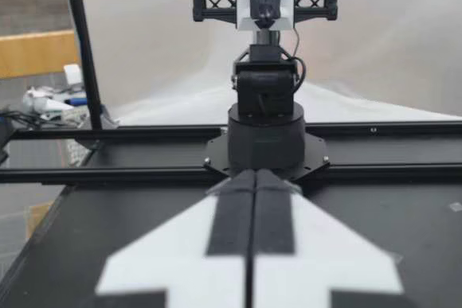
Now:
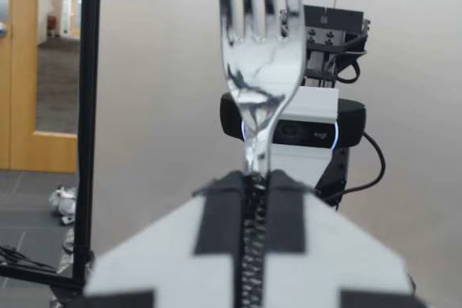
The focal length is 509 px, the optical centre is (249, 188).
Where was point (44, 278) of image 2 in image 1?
[68, 134]
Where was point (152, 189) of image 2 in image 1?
[140, 42]
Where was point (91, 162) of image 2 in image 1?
[85, 26]
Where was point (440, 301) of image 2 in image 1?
[393, 97]
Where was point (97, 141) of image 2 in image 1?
[85, 6]
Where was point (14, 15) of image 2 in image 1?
out of view
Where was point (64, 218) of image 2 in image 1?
[42, 116]
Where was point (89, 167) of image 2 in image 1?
[85, 30]
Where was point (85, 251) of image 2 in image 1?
[97, 104]
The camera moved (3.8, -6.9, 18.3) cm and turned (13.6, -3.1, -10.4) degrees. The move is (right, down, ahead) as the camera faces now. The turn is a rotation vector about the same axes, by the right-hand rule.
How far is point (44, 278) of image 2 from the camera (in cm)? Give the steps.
Same point in image 1: (68, 134)
Lens distortion: small
With the camera's turn undone = (68, 134) rotated by (-13.6, 3.1, 10.4) degrees = (101, 226)
Disparity in x = 101 − 44 = 57 px
Pixels from centre = 101 − 249 = -148 px
Depth = (focal length × move right − pixels from centre × move ahead) / disparity = (509 × 3.8 − (-148) × 18.3) / 57 = (1934.2 − (-2708.4)) / 57 = 4642.6 / 57 = 81.4 cm
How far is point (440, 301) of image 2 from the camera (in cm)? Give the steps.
Same point in image 1: (393, 97)
Lens distortion: small
With the camera's turn undone = (393, 97) rotated by (-13.6, 3.1, 10.4) degrees = (425, 248)
Disparity in y = 248 − 301 = -53 px
Pixels from centre = 248 − 188 = 60 px
Depth = (focal length × move down − pixels from centre × move ahead) / disparity = (509 × (-6.9) − 60 × 18.3) / (-53) = (-3512.1 − 1098) / (-53) = -4610.1 / (-53) = 87.0 cm
